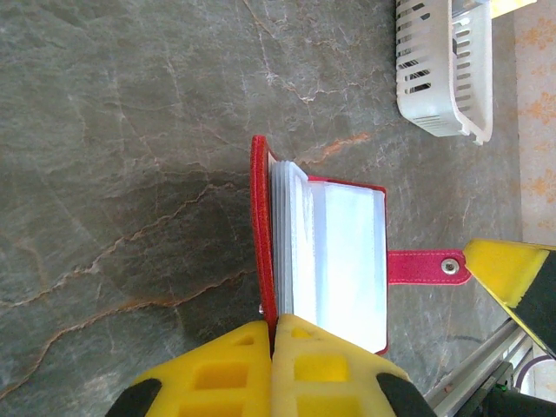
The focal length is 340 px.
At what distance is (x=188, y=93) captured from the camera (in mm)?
125

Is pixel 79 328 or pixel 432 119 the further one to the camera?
pixel 432 119

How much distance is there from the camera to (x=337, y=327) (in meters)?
0.171

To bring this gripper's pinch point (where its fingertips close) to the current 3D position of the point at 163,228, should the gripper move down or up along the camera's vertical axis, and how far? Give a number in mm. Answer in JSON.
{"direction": "up", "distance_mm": 28}

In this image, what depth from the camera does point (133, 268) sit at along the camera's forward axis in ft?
0.356

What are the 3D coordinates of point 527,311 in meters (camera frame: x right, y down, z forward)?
(0.130, 0.052, 0.173)

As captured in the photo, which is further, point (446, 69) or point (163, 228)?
point (446, 69)

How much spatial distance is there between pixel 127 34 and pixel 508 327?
0.576 metres

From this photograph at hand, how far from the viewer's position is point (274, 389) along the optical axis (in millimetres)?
58

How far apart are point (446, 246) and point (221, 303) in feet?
0.840

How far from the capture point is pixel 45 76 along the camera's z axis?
0.305ft

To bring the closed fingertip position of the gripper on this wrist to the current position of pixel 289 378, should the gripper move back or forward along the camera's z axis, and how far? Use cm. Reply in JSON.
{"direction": "back", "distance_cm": 3.2}

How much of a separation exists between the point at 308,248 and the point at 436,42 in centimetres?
18.6

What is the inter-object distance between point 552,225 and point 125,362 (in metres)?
0.735

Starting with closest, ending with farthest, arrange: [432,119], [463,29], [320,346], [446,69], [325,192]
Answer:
[320,346] → [325,192] → [446,69] → [432,119] → [463,29]

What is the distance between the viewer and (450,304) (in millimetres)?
316

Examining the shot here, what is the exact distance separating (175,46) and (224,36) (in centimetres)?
2.5

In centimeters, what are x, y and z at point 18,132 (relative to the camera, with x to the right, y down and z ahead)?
(-6.7, -2.0, 8.8)

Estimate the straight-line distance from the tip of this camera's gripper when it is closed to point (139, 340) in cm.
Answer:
4.8

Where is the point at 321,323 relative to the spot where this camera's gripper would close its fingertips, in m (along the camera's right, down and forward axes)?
(0.022, 0.019, 0.068)

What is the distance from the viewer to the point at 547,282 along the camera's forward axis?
170mm

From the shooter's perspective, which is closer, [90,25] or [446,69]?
[90,25]

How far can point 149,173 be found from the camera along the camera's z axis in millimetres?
113

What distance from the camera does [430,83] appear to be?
22.4cm

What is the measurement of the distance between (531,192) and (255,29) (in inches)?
26.74

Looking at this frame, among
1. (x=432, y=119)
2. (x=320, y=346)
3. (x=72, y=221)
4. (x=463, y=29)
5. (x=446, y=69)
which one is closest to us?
(x=320, y=346)

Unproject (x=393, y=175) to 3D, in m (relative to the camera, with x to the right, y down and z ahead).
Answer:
(0.085, -0.024, 0.241)
